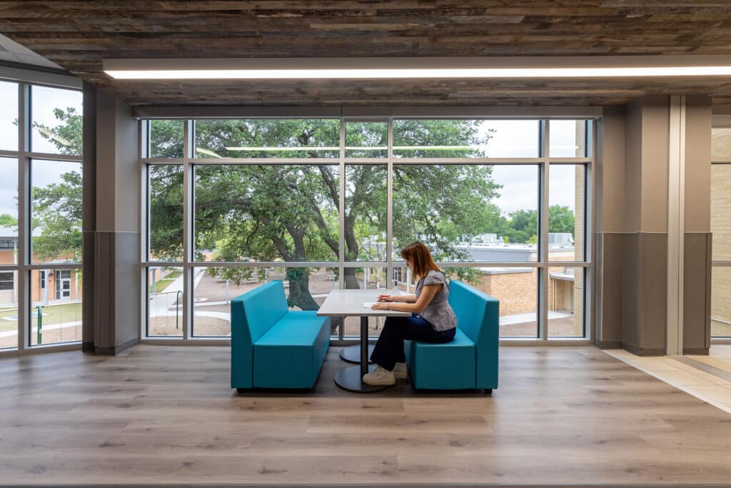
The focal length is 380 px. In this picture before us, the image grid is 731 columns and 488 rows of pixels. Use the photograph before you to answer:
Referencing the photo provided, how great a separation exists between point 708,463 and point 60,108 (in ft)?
22.8

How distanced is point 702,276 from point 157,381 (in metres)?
6.04

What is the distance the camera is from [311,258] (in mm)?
4988

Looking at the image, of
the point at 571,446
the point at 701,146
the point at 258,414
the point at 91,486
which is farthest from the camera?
the point at 701,146

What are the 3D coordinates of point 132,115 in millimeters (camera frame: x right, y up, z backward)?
(-2914, 1606, -4785)

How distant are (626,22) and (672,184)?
238 cm

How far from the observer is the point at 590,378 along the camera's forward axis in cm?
376

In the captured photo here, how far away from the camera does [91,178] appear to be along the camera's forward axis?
463 centimetres

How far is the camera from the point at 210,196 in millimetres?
5023

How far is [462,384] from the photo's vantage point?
335 cm

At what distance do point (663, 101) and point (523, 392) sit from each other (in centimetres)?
377

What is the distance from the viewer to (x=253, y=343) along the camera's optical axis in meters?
3.35

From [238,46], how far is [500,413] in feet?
12.4

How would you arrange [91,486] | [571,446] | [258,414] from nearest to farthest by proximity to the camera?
[91,486], [571,446], [258,414]

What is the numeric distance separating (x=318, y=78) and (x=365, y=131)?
3.56ft

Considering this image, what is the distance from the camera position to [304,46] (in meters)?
3.34

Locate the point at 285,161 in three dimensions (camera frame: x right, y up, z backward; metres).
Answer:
(-1.02, 1.06, -4.89)

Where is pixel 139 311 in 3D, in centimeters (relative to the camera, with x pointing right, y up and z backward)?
(-293, -87, -496)

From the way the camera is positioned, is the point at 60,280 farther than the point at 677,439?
Yes

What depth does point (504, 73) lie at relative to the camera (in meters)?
3.35

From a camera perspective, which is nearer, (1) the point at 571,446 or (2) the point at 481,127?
(1) the point at 571,446

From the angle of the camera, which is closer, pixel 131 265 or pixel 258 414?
pixel 258 414

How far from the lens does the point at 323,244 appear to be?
4.98 metres
